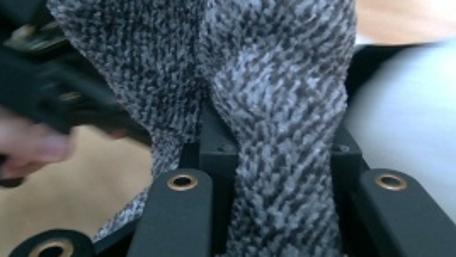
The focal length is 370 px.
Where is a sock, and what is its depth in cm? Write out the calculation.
Position in the image: (278, 28)
Endpoints: (211, 98), (343, 103)
Size in the image = √((343 − 211)² + (103 − 98)²) = 132 px
Actual size ≈ 2.8 cm
Distance = focal length × actual size / size in the image = 370 × 2.8 / 132 = 7.8 cm
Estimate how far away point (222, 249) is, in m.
0.077
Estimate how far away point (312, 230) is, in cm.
7.0
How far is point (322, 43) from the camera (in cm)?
7.3
